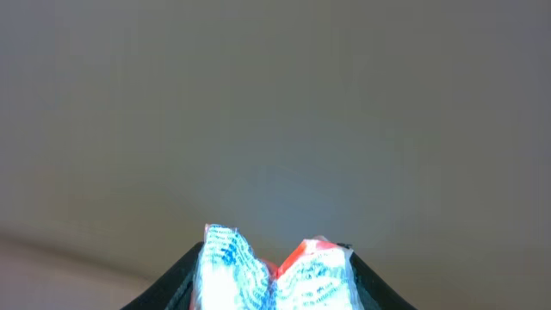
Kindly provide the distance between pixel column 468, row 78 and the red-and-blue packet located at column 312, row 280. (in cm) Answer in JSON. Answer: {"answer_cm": 18.7}
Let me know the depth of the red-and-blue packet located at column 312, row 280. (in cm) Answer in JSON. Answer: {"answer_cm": 7.2}
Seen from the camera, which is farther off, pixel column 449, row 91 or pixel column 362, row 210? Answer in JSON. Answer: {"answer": "pixel column 362, row 210"}
